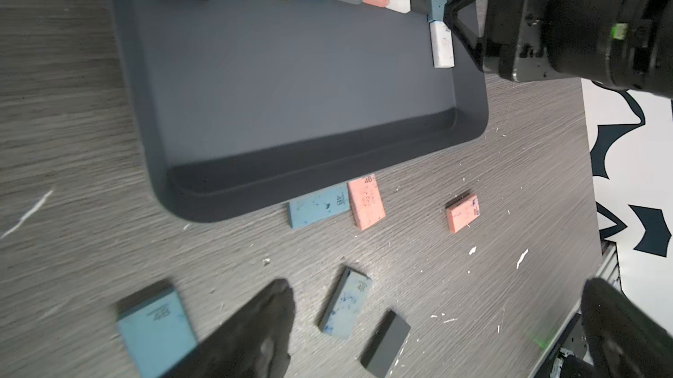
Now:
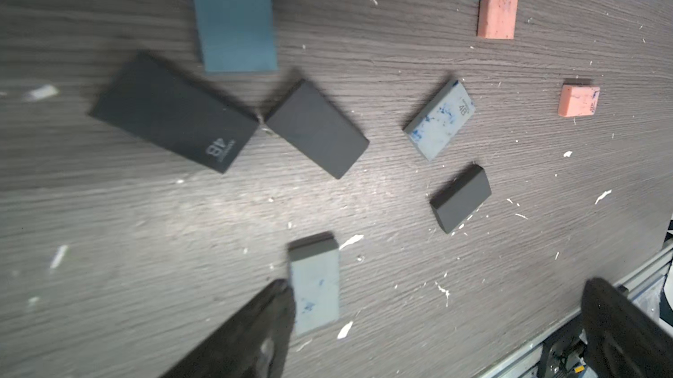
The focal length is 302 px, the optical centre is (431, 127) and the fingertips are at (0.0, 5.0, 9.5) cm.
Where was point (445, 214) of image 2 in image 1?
[375, 365]
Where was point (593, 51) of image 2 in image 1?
[462, 171]
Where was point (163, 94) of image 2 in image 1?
out of view
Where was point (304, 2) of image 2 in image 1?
[212, 296]
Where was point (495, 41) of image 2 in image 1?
[372, 225]
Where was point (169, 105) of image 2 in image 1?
out of view
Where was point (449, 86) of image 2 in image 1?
[345, 277]
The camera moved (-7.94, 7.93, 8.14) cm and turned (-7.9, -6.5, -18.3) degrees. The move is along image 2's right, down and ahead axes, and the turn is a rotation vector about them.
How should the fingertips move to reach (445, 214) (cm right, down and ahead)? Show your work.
Match in image 1: (375, 365)
Lens distortion: small
Without the rotation = (375, 365) rotated by (7.9, 6.5, 18.3) degrees = (355, 279)
Parallax in x = 355 - 445 = -90 px
Pixels from centre = 355 - 431 = -76 px
Depth = (focal length · move right - pixels from centre · move ahead) / parallax = (302 · (-7.94) - (-76) · 8.14) / (-90) = (-2397.88 - (-618.64)) / (-90) = -1779.24 / (-90) = 19.8 cm
Right of the camera ≈ 0.9 cm
Down from the camera ≈ 5.3 cm
Offset = (right, down, depth) - fingertips = (0.9, 5.3, 19.8) - (0.0, 5.0, 9.5) = (0.9, 0.3, 10.3) cm
If I closed now, would that point be between the fingertips? no
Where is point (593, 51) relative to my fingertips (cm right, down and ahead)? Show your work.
Match in image 1: (462, 171)
Lens distortion: small
Without the rotation = (462, 171) rotated by (7.9, 6.5, 18.3) degrees = (487, 143)
Parallax in x = 487 - 593 = -106 px
Pixels from centre = 487 - 431 = 56 px
Depth = (focal length · move right - pixels from centre · move ahead) / parallax = (302 · (-7.94) - 56 · 8.14) / (-106) = (-2397.88 - 455.84) / (-106) = -2853.72 / (-106) = 26.9 cm
Right of the camera ≈ 14.3 cm
Down from the camera ≈ -6.4 cm
Offset = (right, down, depth) - fingertips = (14.3, -6.4, 26.9) - (0.0, 5.0, 9.5) = (14.3, -11.4, 17.4) cm
If I closed now, would that point be between the fingertips? no
